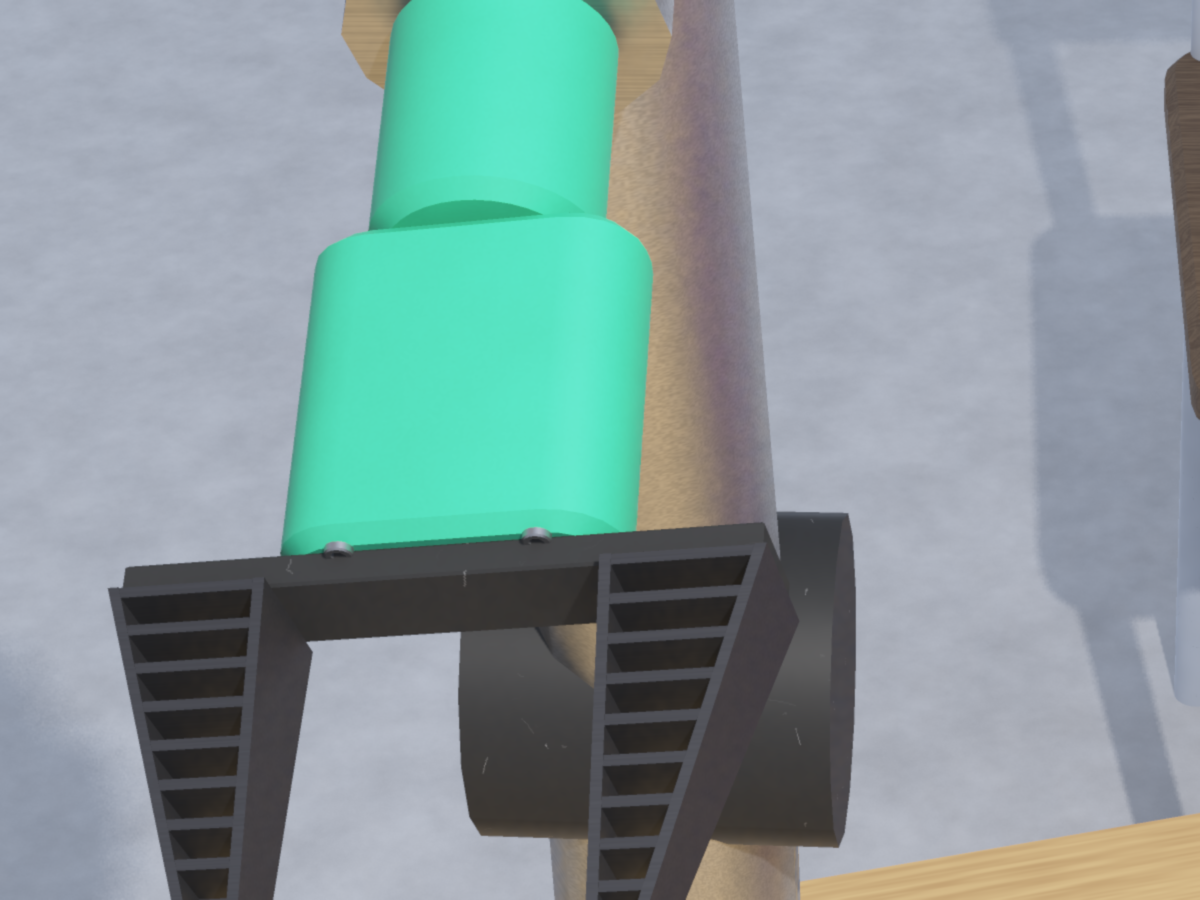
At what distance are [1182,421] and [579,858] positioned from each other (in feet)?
4.882

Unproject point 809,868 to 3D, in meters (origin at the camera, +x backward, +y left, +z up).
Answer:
(-2.316, -0.129, -0.257)

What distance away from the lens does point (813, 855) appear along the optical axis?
232.6cm

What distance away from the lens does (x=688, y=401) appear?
788 mm

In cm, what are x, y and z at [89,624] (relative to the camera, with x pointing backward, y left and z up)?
(-259.2, 35.1, -12.0)

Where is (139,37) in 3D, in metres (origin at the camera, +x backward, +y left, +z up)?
(-3.399, 0.415, 0.372)

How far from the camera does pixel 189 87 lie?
3305 mm

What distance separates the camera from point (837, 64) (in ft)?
10.720

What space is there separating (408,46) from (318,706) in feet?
6.057

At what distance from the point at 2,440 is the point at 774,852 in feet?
6.477

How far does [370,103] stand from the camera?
3.256m

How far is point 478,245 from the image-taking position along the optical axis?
64.6 centimetres

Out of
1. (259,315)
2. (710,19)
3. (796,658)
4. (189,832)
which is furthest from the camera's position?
(259,315)

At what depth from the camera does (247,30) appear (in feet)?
11.148

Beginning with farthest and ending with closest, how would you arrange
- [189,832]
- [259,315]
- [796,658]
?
[259,315]
[796,658]
[189,832]

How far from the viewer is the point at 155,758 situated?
0.614 metres

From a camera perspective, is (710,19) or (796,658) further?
(796,658)

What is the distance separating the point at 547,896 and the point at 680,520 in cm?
151.8

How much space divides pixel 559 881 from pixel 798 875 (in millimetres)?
60

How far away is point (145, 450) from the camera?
278.5 centimetres

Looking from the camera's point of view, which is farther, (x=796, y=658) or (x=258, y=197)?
(x=258, y=197)

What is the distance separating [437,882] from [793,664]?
1498mm
